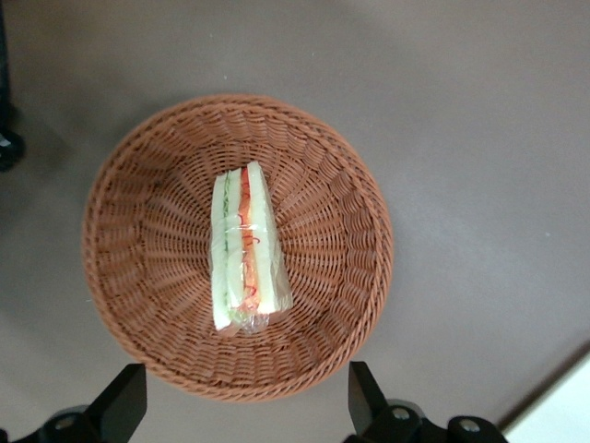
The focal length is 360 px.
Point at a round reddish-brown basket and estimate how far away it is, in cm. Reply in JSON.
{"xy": [146, 230], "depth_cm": 37.6}
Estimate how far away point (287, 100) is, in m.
0.366
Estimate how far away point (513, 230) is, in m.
0.377
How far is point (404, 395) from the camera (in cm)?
40.8
